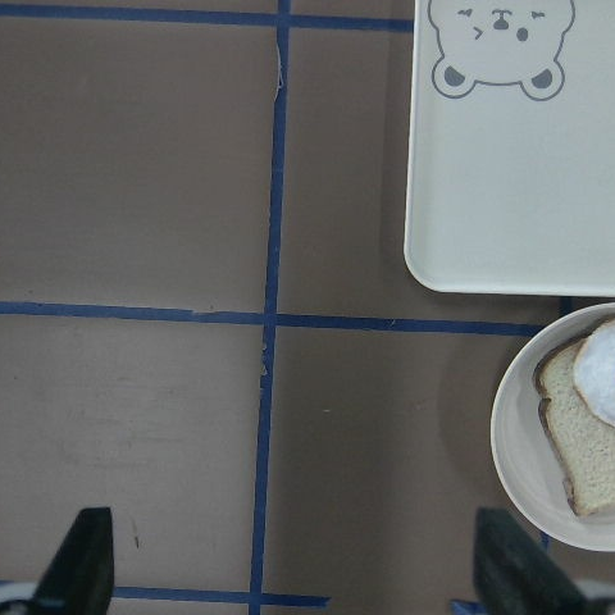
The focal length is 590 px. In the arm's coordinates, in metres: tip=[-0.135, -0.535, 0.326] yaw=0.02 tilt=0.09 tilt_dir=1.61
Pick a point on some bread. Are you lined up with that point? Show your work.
Bread: pixel (605, 460)
Where the gripper would land: (262, 369)
Error right in the image ≈ 0.272 m
Error up in the image ≈ -0.077 m
Image right, in the arm's axes = (cos(yaw), sin(yaw)) = (cos(0.02), sin(0.02)) = (1.000, 0.020)
Image up, in the arm's axes = (-sin(yaw), cos(yaw)) = (-0.020, 1.000)
Move = error right × image right + error up × image up = 0.272 × (1.000, 0.020) + (-0.077) × (-0.020, 1.000) = (0.274, -0.072) m
Target = tip + move = (-0.135, -0.535) + (0.274, -0.072) = (0.139, -0.607) m
Distance to move = √(0.274² + (-0.072)²) = 0.283 m
Lined up (within 0.02 m)? 0.283 ≥ 0.02, so no
